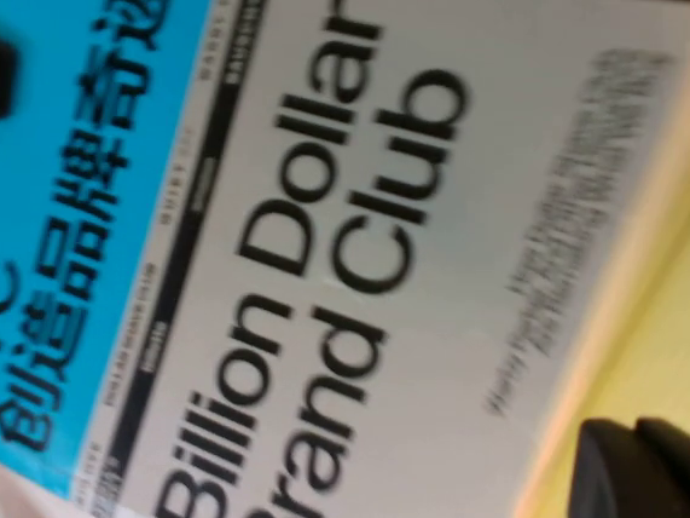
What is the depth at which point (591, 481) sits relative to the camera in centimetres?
10.7

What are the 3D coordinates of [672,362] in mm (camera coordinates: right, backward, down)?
(83, -188, 26)

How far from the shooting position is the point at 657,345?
0.190 metres

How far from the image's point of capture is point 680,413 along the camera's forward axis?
0.187m

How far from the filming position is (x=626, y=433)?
0.108 metres

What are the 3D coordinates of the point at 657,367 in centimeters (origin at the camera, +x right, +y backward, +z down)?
(8.0, -18.9, 2.8)

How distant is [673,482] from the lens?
95 mm

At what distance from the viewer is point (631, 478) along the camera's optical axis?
0.095m

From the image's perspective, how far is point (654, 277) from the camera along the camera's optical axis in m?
0.191

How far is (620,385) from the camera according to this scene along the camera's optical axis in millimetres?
194

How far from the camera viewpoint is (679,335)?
18.7 cm
